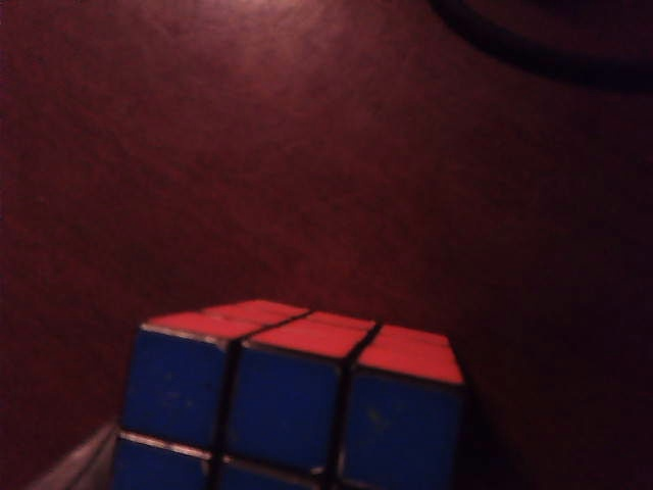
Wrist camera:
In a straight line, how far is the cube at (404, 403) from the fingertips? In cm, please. 3.3 centimetres
